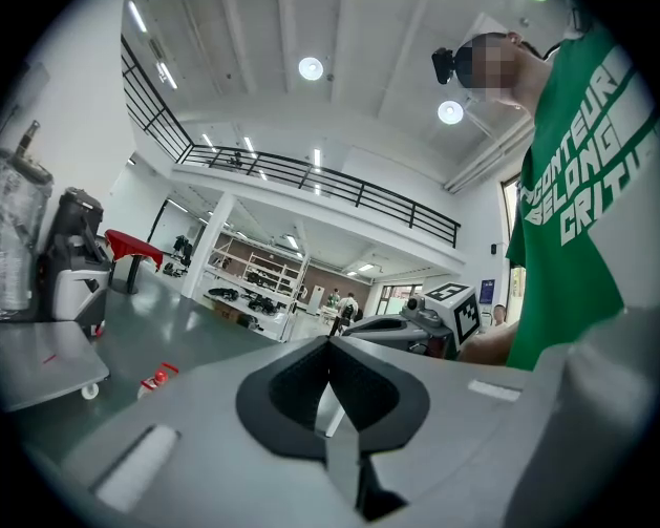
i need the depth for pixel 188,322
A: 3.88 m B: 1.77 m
B
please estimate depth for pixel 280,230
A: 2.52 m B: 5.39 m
B
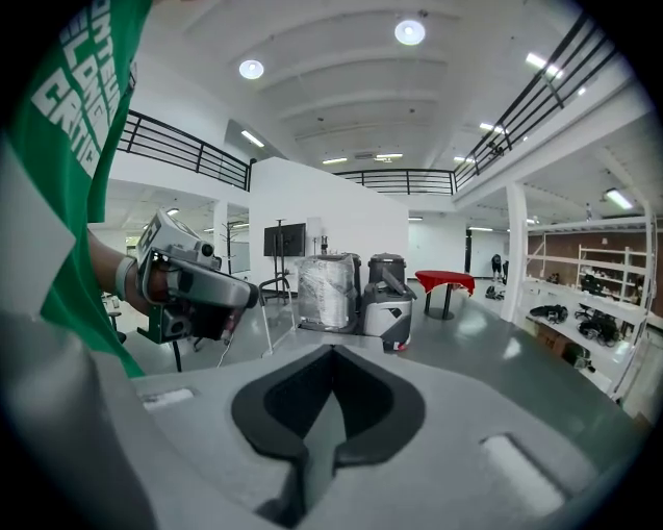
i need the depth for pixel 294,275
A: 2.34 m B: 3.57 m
B
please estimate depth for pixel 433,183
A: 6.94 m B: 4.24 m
B
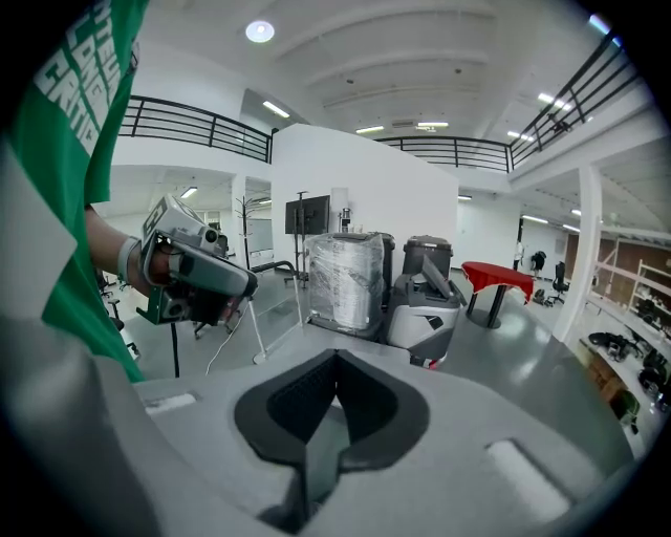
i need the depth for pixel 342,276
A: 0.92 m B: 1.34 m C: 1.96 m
B
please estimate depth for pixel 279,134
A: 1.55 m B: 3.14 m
B
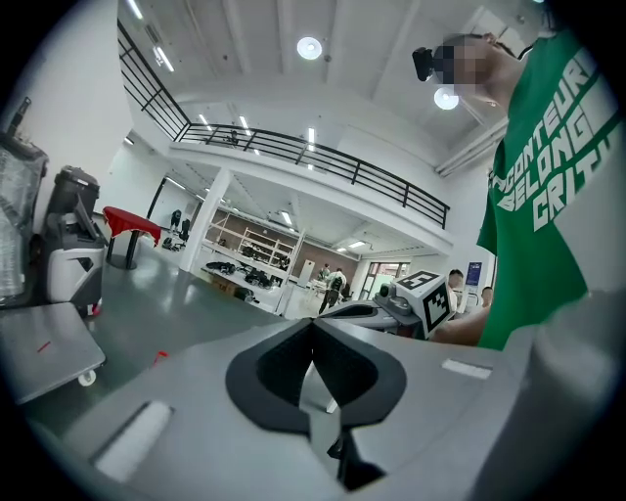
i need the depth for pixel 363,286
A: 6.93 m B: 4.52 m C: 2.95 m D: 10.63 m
A
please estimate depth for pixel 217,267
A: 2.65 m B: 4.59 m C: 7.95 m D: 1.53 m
A
